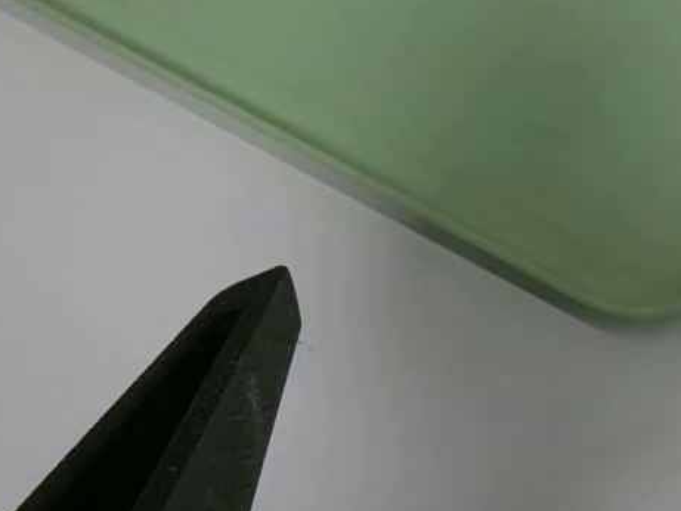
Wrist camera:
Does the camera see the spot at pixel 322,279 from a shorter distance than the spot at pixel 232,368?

no

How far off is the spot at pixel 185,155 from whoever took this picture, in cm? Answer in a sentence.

It's roughly 31.7 centimeters from the lens.

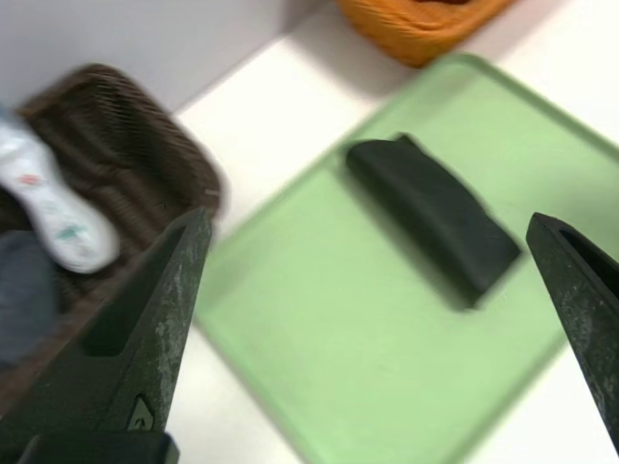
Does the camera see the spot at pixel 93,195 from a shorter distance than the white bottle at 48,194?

no

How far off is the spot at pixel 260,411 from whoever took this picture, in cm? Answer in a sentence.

It's roughly 35.1 centimeters from the lens.

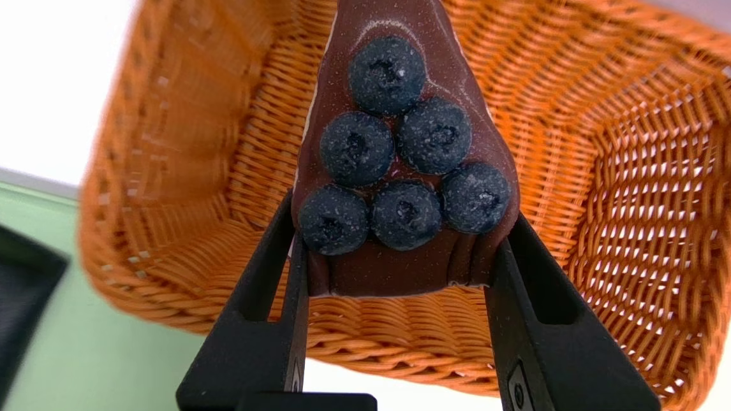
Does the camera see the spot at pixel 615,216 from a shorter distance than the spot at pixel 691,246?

no

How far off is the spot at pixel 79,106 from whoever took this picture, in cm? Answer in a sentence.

It's roughly 24.1 centimeters from the lens.

